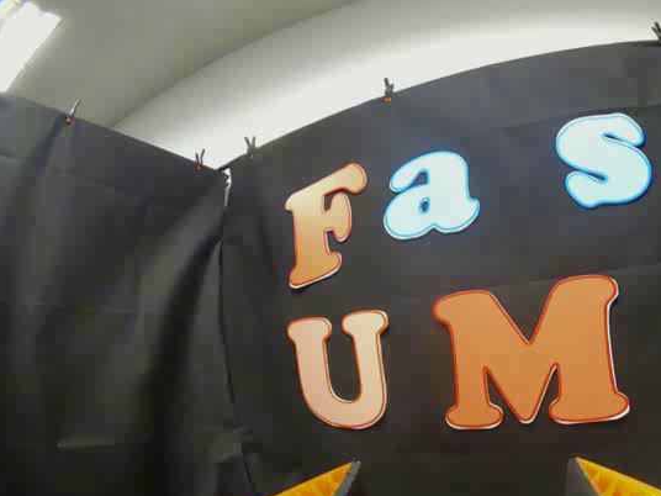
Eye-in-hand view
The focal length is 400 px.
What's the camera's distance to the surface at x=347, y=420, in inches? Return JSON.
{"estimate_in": 36.0}
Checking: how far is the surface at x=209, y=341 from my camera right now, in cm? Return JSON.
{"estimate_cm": 121.4}
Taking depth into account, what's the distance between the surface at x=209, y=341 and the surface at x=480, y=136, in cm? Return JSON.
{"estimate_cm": 102.5}
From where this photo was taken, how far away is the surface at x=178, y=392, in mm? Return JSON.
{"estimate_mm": 1085}
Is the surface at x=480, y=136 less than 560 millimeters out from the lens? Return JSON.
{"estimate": false}
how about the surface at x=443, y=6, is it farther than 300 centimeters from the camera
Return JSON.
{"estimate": false}
